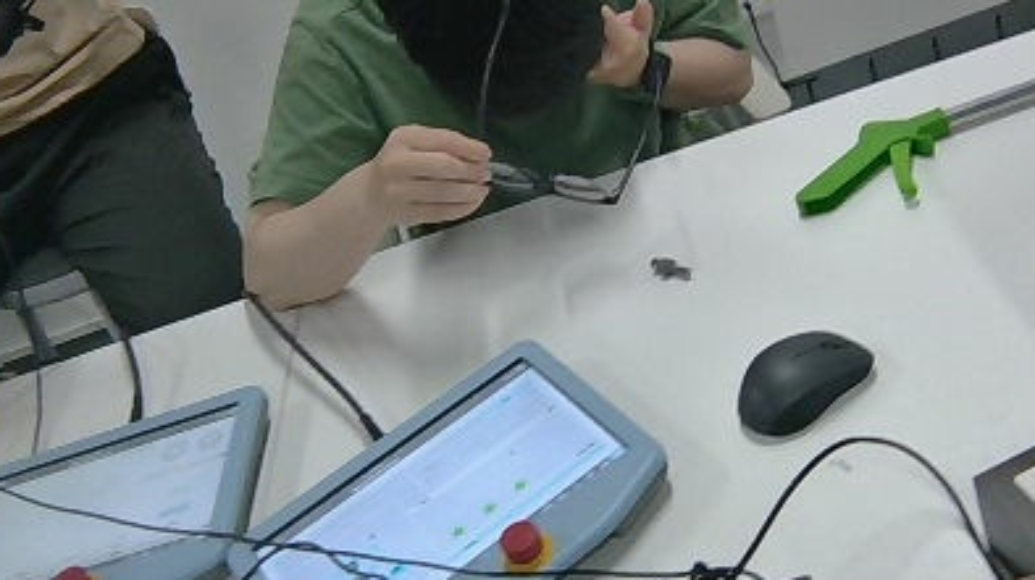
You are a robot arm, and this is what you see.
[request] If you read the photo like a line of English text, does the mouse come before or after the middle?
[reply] after
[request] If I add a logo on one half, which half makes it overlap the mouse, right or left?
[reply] right
